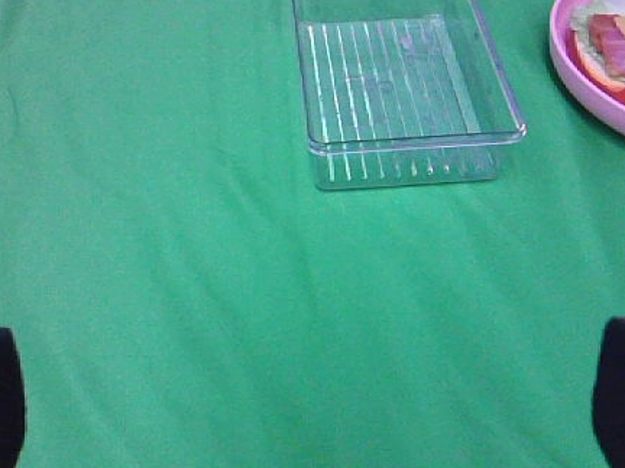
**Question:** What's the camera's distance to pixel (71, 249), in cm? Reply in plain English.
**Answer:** From the lens, pixel (71, 249) is about 43.0 cm away.

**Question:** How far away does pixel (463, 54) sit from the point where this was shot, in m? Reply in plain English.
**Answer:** Relative to the camera, pixel (463, 54) sits at a depth of 0.530 m.

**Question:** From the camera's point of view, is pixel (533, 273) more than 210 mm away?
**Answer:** yes

